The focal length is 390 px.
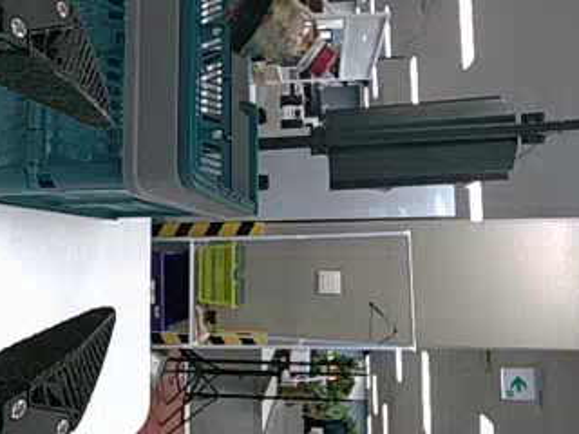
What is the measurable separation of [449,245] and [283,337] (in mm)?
1068

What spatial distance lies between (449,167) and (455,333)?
1060 millimetres

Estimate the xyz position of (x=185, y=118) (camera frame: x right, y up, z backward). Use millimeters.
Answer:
(-81, 76, -299)

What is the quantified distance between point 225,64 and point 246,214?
0.251 metres

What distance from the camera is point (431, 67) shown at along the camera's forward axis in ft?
18.009

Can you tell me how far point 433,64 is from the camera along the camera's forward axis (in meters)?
5.387

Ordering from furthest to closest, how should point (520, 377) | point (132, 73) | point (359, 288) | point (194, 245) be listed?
point (520, 377) > point (359, 288) > point (194, 245) > point (132, 73)

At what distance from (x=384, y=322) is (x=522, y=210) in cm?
170.2

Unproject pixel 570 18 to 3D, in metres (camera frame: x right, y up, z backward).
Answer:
(1.896, 1.342, -2.749)

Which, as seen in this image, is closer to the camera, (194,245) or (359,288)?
(194,245)

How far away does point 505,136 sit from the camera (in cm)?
150.4

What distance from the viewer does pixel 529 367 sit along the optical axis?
3009 millimetres

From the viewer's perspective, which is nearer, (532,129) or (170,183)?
(170,183)

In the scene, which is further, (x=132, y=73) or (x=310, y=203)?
(x=310, y=203)

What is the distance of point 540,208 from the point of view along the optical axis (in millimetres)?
2934

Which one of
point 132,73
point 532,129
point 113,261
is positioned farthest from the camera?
point 532,129

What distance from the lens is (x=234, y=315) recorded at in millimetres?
2320

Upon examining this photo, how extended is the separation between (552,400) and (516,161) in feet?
5.838

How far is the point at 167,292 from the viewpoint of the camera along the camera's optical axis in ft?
6.601

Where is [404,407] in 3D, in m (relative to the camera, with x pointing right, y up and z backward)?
(1.222, -2.048, -4.277)

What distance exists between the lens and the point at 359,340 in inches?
87.67

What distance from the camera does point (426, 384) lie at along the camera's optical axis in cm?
391.9

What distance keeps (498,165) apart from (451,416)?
294.9cm
